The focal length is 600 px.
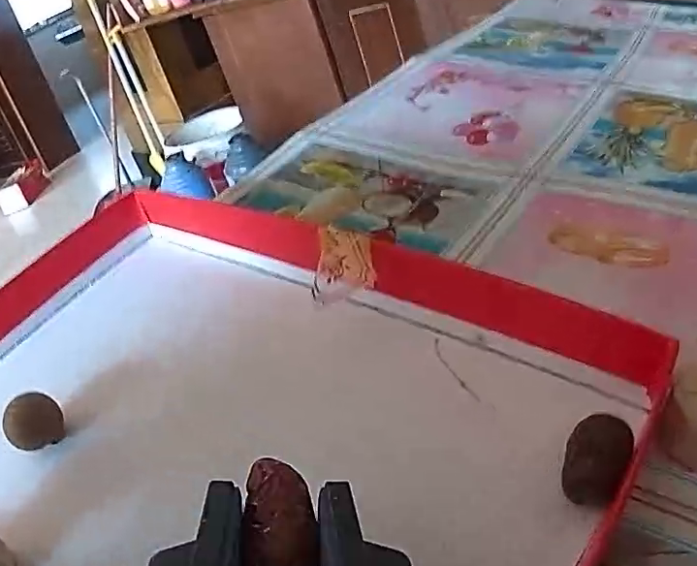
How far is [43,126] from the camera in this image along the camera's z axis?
3.135m

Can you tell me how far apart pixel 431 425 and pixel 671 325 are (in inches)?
3.65

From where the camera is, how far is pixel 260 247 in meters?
0.248

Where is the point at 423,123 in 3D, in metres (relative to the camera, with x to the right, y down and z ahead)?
(0.046, -0.096, 0.352)

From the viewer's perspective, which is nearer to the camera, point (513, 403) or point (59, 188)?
point (513, 403)

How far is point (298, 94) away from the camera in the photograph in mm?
1519

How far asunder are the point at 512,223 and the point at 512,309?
8.5 centimetres

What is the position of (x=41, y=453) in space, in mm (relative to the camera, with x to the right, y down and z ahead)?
(-110, 60, 189)

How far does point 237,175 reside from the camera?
5.243ft

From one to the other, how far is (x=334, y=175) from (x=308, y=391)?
15.5 cm

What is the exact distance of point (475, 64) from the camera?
0.415 m

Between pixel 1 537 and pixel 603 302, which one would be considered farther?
pixel 603 302

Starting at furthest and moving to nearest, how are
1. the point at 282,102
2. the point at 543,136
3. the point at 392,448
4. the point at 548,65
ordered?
the point at 282,102 → the point at 548,65 → the point at 543,136 → the point at 392,448

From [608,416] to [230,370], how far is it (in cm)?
12.6

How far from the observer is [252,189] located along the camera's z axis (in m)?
0.320

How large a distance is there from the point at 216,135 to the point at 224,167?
0.545 feet

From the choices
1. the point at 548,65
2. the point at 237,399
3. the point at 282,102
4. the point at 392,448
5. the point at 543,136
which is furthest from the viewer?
the point at 282,102

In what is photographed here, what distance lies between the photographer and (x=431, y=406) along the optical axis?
175 millimetres

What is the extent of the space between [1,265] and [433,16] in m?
2.042

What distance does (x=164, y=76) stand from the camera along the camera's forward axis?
1.889m

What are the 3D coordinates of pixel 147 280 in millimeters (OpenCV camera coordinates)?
(-91, -2, 263)

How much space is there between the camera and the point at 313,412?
18.3 centimetres

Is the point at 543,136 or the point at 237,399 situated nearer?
the point at 237,399
